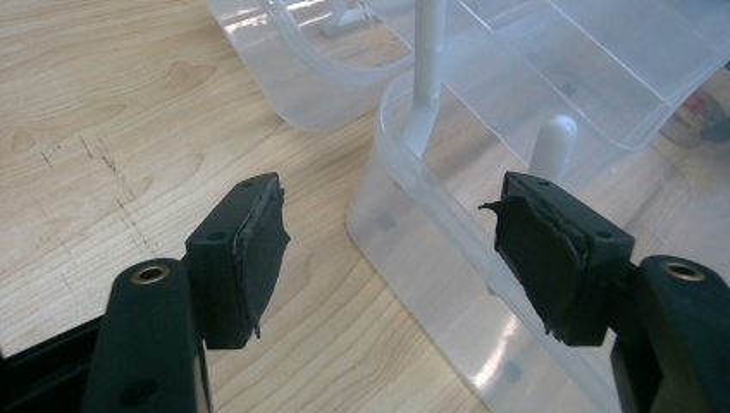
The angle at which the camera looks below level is 60 deg.
